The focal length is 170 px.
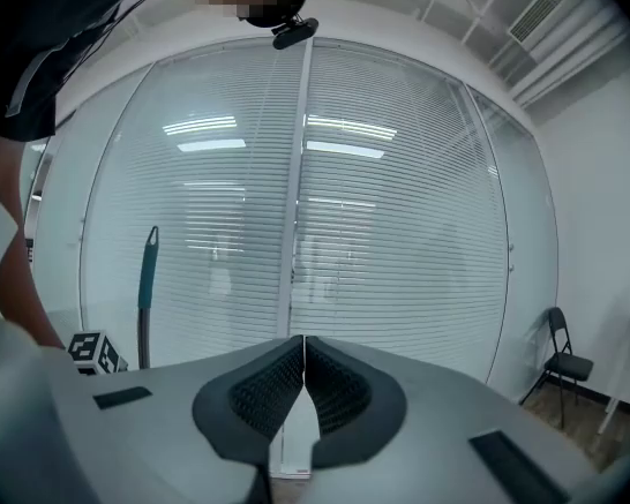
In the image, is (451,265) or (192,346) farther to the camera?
(451,265)

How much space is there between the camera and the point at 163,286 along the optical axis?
0.481 meters

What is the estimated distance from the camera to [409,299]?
55.2 cm

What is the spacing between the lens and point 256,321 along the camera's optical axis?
506 millimetres

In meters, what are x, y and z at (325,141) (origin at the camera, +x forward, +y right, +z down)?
(0.564, 0.043, -0.398)

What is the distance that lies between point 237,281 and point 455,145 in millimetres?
1088

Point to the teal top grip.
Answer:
(147, 281)

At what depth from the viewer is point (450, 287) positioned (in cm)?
57.0

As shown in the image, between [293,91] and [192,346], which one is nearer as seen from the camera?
[192,346]

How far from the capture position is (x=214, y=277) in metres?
0.502

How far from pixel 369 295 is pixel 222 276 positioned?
1.558ft

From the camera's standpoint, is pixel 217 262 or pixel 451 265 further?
pixel 451 265

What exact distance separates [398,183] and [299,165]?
35.8 cm

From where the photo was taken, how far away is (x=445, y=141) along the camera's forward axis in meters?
0.618

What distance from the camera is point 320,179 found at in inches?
21.72

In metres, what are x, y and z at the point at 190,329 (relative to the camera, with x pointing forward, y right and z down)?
(0.482, -0.417, 0.265)

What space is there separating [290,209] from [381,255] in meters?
0.329

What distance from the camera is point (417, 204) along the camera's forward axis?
22.71 inches
